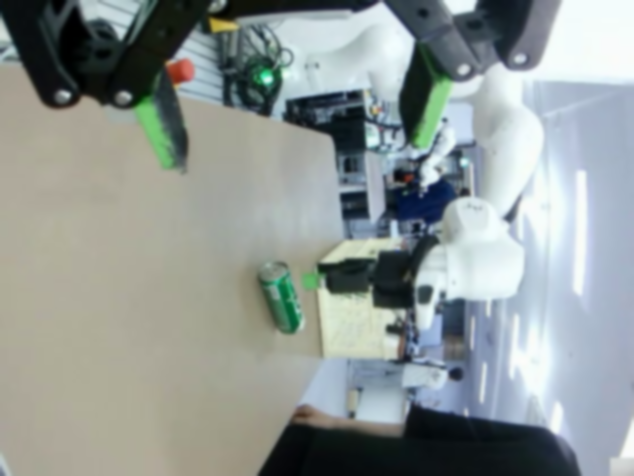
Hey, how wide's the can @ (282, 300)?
2.0 inches
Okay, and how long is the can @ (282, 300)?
5.1 inches
